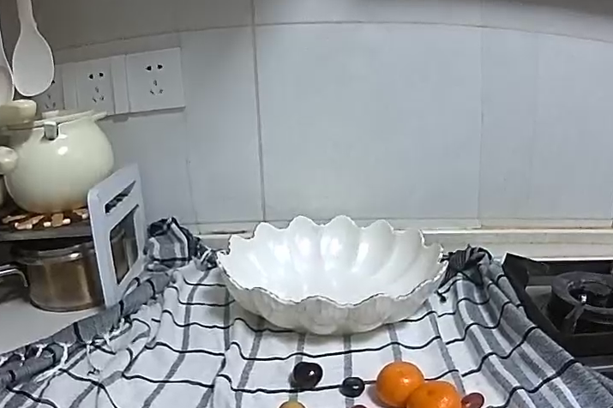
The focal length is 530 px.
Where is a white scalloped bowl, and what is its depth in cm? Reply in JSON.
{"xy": [322, 279], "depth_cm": 72.8}
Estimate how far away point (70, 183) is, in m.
0.641
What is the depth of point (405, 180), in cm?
77.5
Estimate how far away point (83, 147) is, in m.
0.647
